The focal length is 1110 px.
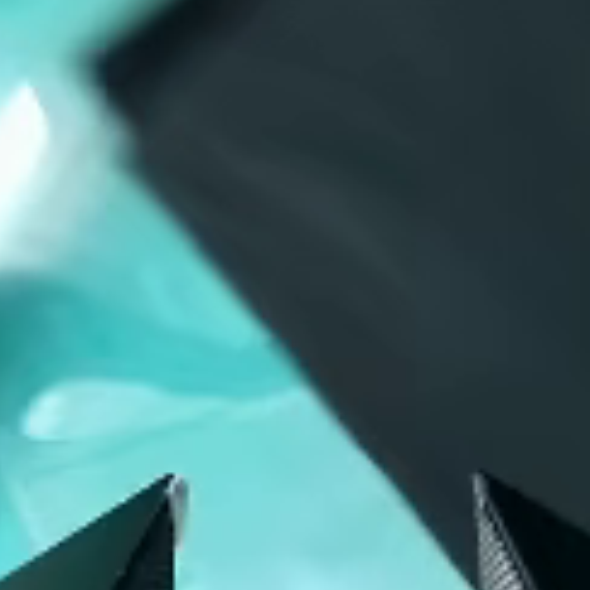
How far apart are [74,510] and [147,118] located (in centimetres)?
16.7

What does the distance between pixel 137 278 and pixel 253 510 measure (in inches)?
4.11

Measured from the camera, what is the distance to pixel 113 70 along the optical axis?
1.453 ft

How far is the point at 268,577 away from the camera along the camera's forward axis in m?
0.386

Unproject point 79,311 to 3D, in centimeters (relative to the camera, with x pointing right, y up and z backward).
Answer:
(-8.9, -0.7, -45.8)

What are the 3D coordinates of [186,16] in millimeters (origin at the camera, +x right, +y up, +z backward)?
(-40, 103, -415)

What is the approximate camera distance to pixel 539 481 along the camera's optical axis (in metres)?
0.317

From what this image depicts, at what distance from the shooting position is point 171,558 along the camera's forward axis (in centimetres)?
15.1

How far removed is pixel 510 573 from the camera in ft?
0.511

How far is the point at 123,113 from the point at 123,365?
0.100 metres

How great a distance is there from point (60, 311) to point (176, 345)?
0.247 ft

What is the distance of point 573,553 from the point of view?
0.452ft

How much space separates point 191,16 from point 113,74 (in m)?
0.047

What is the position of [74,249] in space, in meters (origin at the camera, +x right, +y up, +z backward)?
(-0.092, 0.019, -0.460)

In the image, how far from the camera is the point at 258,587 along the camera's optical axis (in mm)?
388

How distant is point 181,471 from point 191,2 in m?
0.175

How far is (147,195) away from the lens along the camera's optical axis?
42.9 centimetres

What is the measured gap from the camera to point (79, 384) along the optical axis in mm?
459
